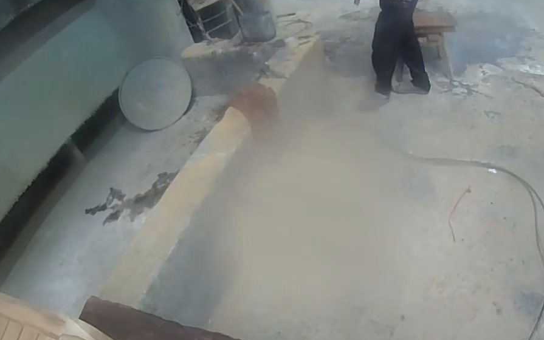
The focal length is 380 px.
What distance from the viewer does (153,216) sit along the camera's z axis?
1449 mm

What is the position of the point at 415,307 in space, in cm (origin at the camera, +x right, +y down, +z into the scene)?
(60.6, 57.8, 142.6)

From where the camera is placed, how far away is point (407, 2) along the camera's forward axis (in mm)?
1980

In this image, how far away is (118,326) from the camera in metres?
0.99

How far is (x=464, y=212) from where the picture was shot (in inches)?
65.92

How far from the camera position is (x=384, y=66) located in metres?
2.34

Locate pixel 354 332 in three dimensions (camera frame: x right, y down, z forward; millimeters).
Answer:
(336, 671, 1420)

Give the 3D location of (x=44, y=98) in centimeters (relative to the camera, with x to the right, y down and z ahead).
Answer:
(-155.7, -53.1, 218.8)

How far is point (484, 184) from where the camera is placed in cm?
177.1

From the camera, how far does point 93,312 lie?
1052mm

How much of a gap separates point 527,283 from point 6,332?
182.5 centimetres

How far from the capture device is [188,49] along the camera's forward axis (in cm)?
285.9

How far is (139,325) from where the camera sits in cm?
98.3
